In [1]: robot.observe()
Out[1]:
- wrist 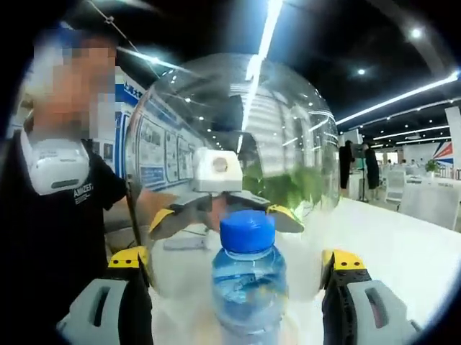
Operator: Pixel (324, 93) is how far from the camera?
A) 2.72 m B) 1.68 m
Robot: A
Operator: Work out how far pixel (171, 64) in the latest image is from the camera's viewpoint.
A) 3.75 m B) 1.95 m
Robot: B
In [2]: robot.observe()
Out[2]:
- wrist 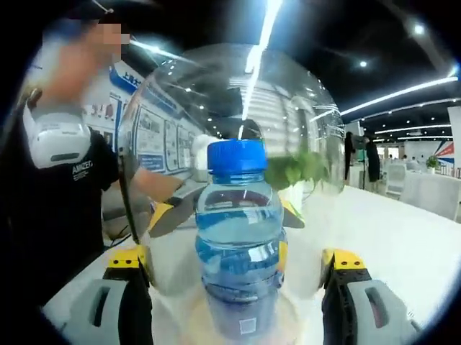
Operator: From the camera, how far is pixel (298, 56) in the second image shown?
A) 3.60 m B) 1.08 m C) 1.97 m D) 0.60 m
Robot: C
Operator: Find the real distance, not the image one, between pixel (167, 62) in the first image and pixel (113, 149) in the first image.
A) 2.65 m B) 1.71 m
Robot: B
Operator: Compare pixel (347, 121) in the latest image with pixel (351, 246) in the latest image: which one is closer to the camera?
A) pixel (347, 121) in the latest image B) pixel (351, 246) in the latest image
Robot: B
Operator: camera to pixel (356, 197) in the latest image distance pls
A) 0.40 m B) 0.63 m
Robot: B
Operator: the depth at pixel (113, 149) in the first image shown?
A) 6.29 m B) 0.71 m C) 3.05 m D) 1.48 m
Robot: D
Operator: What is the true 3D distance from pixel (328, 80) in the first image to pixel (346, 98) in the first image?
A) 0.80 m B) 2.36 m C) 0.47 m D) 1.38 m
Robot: A
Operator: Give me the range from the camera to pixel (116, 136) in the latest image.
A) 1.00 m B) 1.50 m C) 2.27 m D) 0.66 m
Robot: B
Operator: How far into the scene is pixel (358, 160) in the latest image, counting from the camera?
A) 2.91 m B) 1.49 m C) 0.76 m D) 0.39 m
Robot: A
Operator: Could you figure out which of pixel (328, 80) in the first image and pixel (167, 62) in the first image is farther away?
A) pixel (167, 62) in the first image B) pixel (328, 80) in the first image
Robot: B
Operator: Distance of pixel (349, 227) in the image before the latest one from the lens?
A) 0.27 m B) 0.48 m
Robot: B
